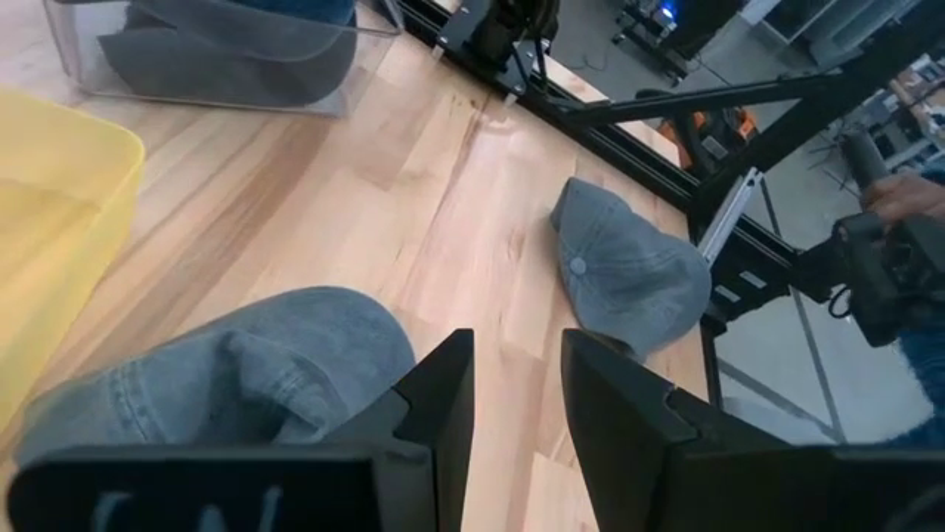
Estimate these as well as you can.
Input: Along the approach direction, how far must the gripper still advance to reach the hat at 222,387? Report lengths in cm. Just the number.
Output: 10.4
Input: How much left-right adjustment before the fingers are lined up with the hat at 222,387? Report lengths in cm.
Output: 13.6 to the left
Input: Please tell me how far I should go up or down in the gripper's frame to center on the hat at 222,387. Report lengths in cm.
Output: 7.9 down
